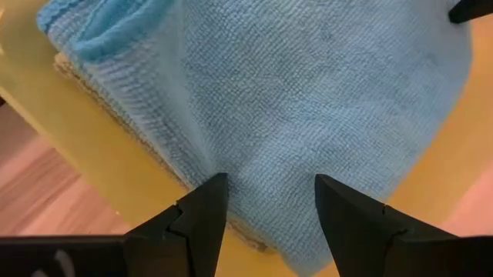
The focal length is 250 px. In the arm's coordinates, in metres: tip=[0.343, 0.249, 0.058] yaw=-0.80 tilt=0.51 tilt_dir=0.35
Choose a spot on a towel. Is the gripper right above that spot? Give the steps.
Towel: at (274, 91)
Going straight down, the gripper lands at: (268, 183)
Error right in the picture ≈ 0.004 m
Error up in the picture ≈ 0.043 m
Picture right, in the arm's axes = (cos(yaw), sin(yaw)) = (cos(-0.80), sin(-0.80)) = (0.697, -0.717)
Picture up, in the arm's axes = (-sin(yaw), cos(yaw)) = (0.717, 0.697)
Move = error right · picture right + error up · picture up = 0.004 · (0.697, -0.717) + 0.043 · (0.717, 0.697) = (0.034, 0.027) m
Target = tip + move = (0.343, 0.249) + (0.034, 0.027) = (0.377, 0.276) m
Length of the move = √(0.034² + 0.027²) = 0.043 m
Lined up (within 0.02 m)? 0.043 ≥ 0.02, so no
